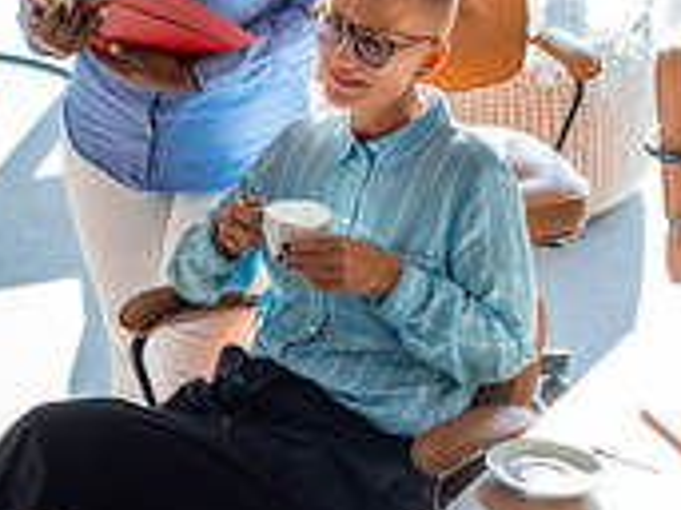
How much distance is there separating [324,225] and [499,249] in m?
0.26

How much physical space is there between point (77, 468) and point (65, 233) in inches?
101

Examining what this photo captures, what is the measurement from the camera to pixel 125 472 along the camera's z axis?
2754mm

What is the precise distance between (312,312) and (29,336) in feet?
6.15

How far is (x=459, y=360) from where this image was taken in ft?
9.18

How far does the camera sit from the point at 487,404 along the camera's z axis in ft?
9.27

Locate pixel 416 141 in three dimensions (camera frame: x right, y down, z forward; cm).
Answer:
(9, -14, 286)

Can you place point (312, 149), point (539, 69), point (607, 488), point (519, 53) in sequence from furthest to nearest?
1. point (539, 69)
2. point (519, 53)
3. point (312, 149)
4. point (607, 488)

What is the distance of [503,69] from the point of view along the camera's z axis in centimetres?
448

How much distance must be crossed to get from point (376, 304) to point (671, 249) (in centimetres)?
152

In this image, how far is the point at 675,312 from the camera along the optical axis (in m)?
2.94

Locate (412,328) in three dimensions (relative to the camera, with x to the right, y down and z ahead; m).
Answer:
(0.09, 0.09, 2.81)

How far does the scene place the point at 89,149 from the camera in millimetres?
3371

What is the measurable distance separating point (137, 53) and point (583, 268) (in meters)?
2.30

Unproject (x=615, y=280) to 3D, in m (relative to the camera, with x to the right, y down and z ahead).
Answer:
(0.61, 0.06, 5.23)

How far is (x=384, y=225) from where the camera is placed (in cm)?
287

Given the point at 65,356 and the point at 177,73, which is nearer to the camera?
the point at 177,73

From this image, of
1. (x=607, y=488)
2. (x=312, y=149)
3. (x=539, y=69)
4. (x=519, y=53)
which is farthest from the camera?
(x=539, y=69)

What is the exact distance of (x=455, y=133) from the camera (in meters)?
2.86

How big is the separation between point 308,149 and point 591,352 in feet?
6.35

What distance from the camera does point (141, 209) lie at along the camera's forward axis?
3347 millimetres

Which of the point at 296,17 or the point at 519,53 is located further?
the point at 519,53

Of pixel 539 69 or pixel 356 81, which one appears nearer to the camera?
pixel 356 81
